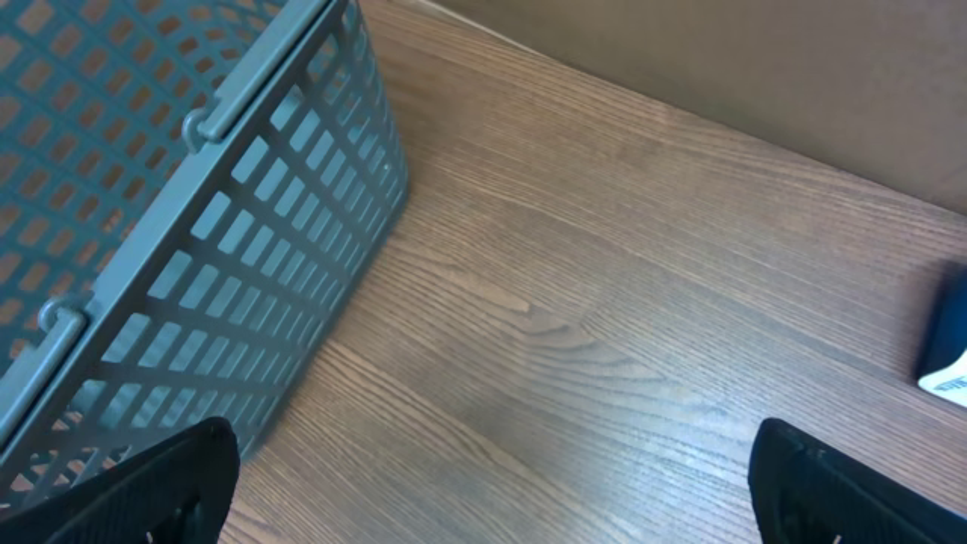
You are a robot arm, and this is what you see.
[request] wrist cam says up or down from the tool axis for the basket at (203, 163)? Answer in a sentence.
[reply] It's up.
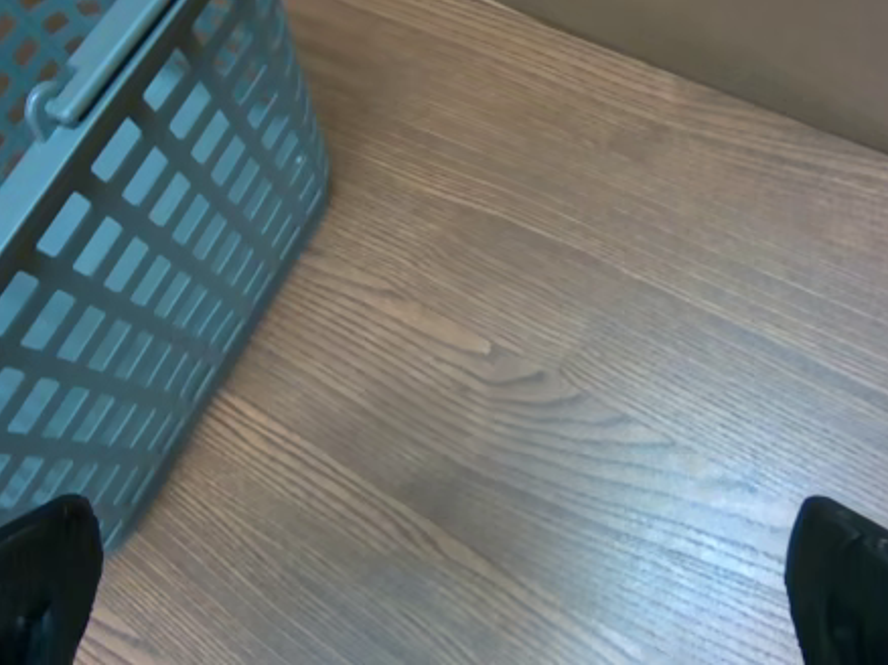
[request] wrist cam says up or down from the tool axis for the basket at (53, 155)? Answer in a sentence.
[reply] It's up.
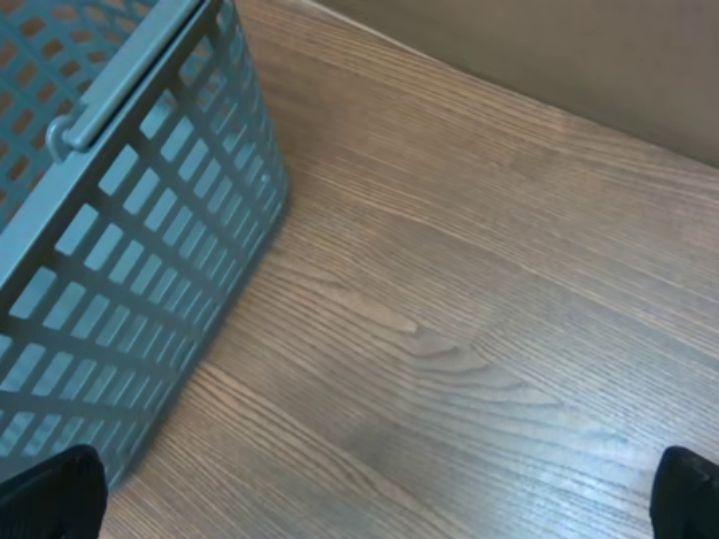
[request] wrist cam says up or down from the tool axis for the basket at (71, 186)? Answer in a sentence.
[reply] It's up.
